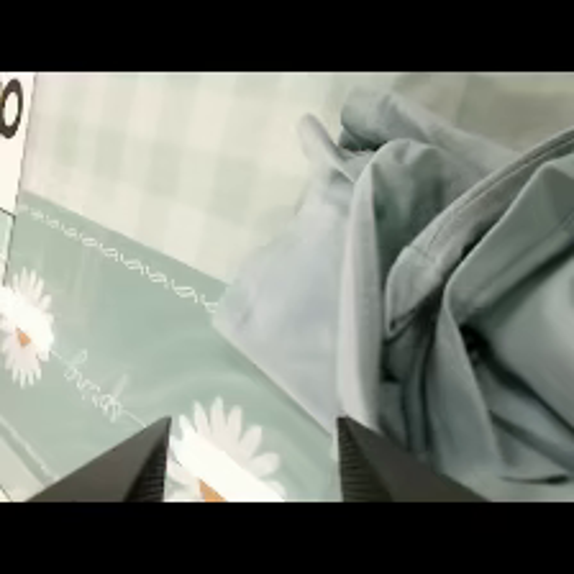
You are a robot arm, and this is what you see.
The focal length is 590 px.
Taking depth into account, what's the distance between pixel (167, 206) and pixel (34, 329)? 23.5 cm
Pixel (167, 206) closer than 19 cm to the lens? Return a boolean. false
How far is pixel (270, 216) from pixel (198, 339)? 10.2 cm
